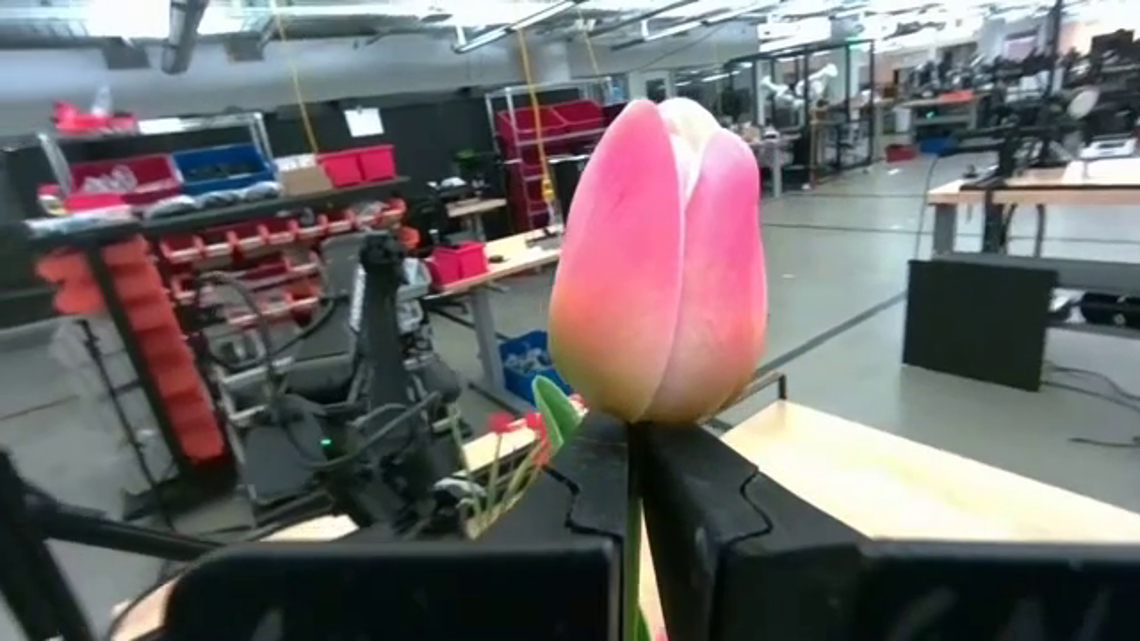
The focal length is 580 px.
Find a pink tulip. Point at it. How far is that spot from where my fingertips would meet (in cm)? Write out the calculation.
Where the fingertips would meet: pixel (628, 421), depth ≈ 10.9 cm
Pink tulip: pixel (659, 300), depth ≈ 8.4 cm
Ahead = object depth − fingertip depth = 8.4 − 10.9 = -2.5 cm
Right of the fingertips ≈ 0.2 cm
Down from the fingertips ≈ -2.2 cm
Straight-line distance = √(ahead² + right² + down²) = √((-2.5)² + 0.2² + (-2.2)²) = 3.3 cm
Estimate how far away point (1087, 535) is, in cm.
41.3
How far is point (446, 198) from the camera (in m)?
4.81
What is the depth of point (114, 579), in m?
2.07
